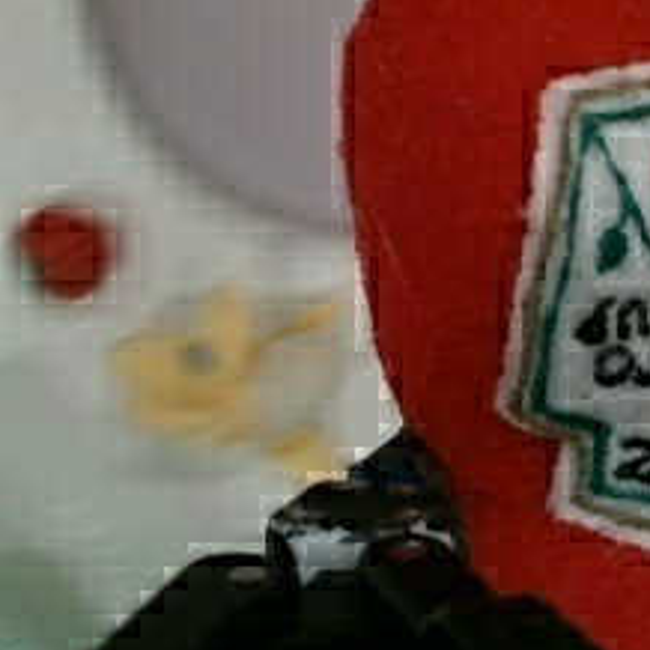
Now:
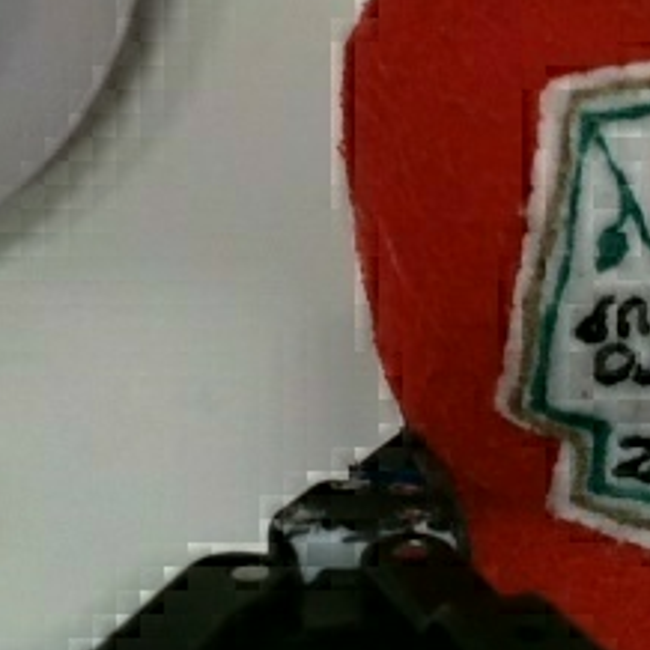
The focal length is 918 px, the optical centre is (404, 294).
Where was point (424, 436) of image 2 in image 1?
on the gripper
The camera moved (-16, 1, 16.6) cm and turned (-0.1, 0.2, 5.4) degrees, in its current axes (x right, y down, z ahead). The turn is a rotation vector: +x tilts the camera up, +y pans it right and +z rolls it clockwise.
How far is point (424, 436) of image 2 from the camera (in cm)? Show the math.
In image 1: it moves with the camera, so can't triangulate
Depth by eye ≈ 14.0 cm
